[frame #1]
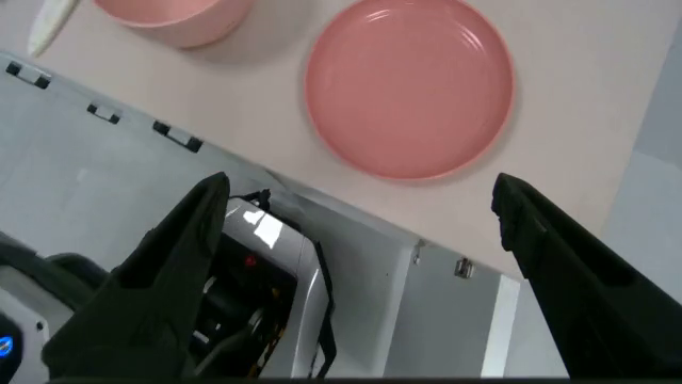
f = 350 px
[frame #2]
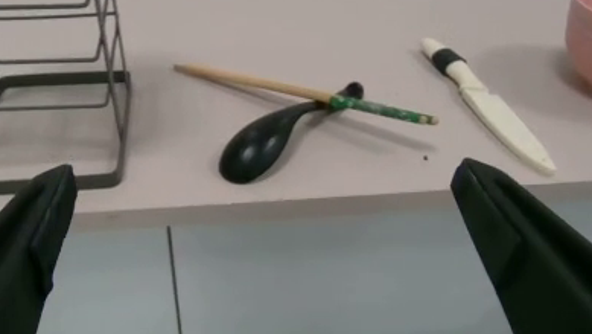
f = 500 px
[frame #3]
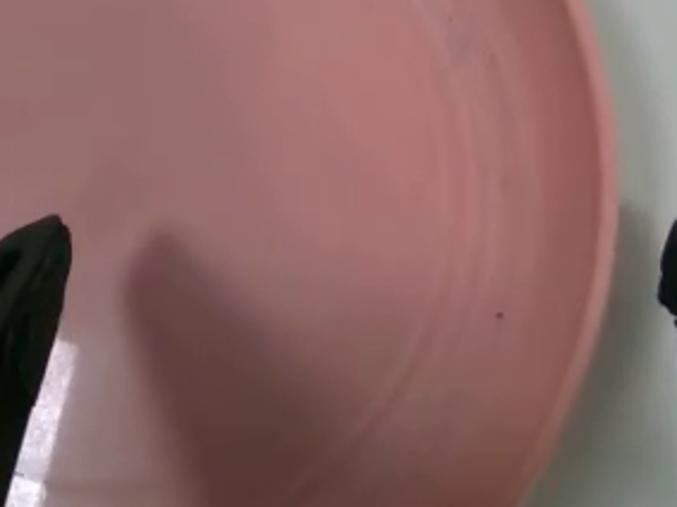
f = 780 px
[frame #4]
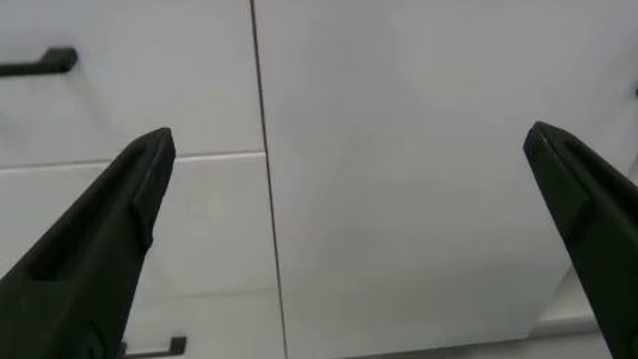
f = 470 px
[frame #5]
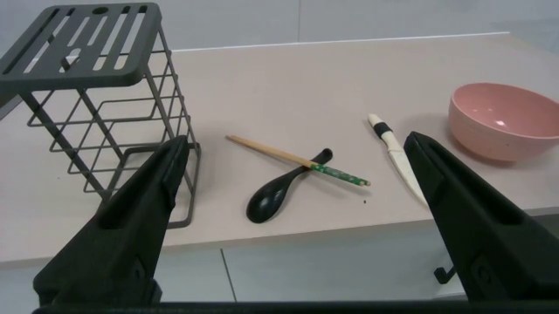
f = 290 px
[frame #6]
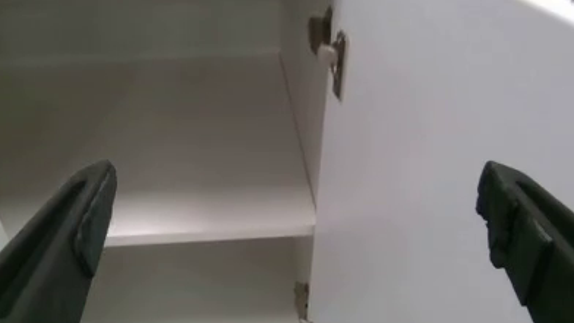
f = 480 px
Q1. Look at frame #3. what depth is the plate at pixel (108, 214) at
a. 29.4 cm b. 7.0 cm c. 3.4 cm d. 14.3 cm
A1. d.

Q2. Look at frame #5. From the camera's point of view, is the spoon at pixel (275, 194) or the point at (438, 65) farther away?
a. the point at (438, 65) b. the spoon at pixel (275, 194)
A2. a.

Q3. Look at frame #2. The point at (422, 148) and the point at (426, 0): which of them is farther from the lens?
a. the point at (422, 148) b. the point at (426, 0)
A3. b.

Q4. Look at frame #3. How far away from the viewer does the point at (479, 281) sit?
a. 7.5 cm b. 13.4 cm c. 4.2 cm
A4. b.

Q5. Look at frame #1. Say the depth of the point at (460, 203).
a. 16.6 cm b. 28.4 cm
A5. b.

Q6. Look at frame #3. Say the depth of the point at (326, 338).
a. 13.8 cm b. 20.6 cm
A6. a.

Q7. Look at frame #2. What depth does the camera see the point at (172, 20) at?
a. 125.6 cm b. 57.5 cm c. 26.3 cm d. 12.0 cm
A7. b.

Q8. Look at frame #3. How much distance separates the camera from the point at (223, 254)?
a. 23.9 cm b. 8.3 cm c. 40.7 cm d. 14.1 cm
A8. d.

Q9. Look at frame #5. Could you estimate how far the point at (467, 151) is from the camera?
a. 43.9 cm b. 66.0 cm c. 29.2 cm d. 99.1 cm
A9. a.

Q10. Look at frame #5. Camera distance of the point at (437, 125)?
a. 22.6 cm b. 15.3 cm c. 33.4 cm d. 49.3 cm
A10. d.

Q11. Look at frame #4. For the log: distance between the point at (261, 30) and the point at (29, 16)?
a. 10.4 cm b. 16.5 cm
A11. b.

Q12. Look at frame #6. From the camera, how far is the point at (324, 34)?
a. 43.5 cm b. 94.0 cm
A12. a.

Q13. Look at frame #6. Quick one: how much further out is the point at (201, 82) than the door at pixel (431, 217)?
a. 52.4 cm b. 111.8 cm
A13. a.

